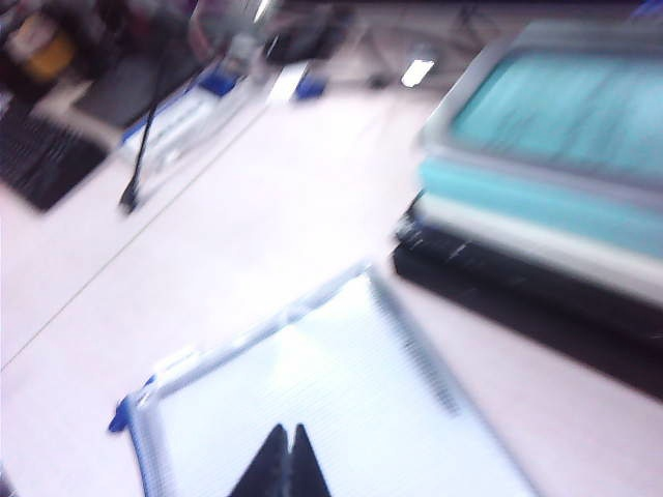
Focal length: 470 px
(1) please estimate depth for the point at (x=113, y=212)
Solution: roughly 60.9 cm
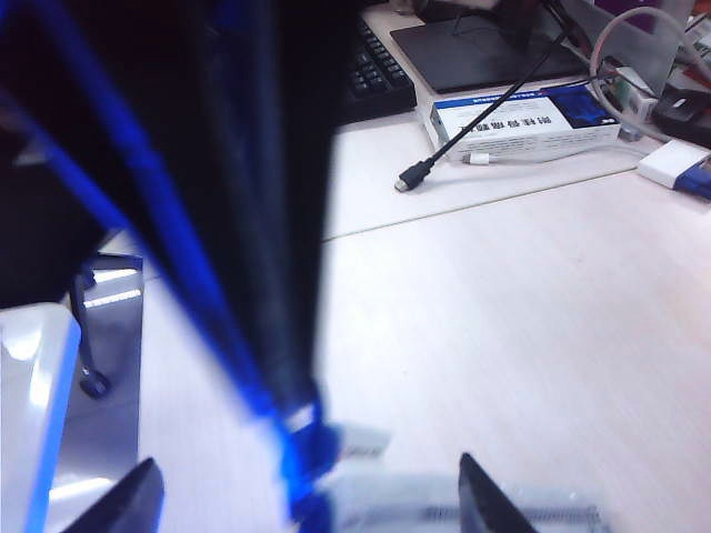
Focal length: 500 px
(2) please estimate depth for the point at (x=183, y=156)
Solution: roughly 6.6 cm
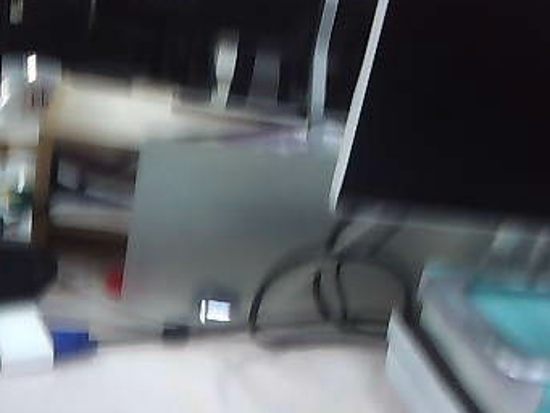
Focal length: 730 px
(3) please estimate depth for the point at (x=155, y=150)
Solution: roughly 58.8 cm
